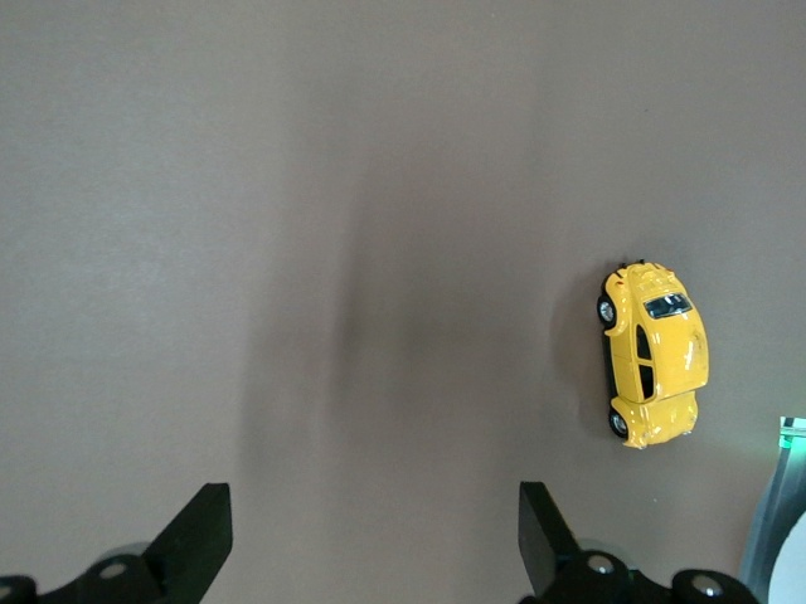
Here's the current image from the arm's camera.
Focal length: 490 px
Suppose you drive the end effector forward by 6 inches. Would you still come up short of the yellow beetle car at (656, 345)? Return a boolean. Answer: false
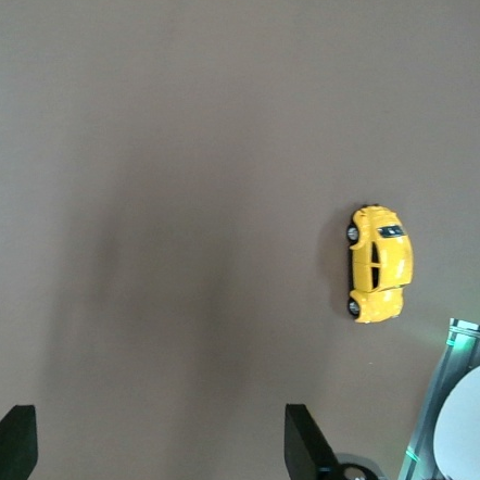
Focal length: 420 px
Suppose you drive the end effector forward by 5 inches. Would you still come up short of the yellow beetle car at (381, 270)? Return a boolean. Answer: true
